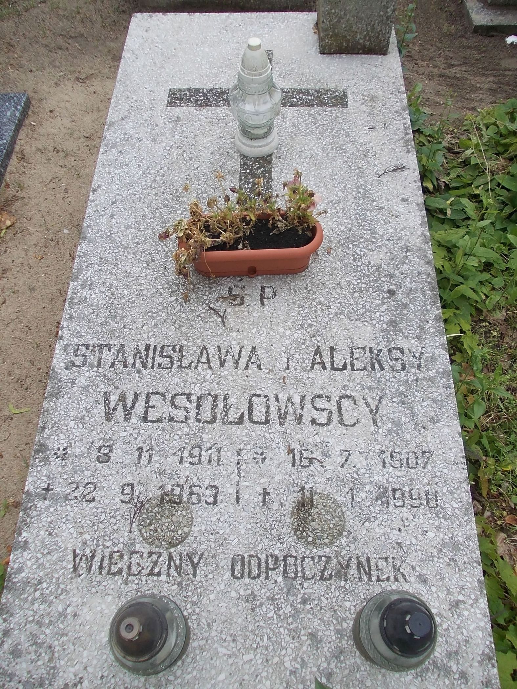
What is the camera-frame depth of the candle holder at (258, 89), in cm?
135.8
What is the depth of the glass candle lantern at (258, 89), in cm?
135.8
